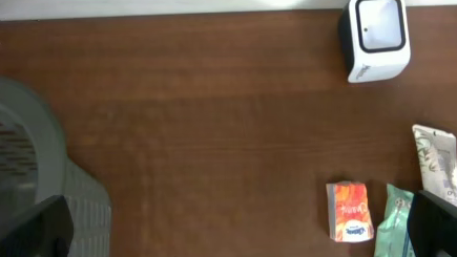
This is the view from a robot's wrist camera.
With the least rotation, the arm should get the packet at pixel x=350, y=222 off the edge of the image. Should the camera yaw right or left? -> Left
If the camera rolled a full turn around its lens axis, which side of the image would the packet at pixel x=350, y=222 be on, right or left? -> Right
